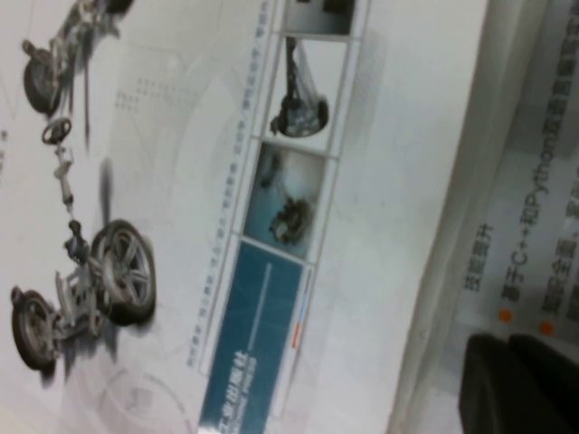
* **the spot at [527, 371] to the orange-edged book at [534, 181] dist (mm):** 45
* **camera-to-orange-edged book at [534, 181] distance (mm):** 123
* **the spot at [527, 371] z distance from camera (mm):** 99
